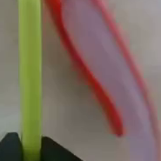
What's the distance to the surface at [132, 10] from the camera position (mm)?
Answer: 127 mm
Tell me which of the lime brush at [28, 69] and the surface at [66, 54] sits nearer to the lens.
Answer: the lime brush at [28, 69]
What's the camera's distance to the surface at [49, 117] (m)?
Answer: 0.131 m
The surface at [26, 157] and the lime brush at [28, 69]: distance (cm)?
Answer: 3.0 cm
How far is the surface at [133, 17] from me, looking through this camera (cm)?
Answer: 12.8 cm
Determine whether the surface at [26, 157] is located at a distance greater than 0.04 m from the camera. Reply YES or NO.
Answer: YES
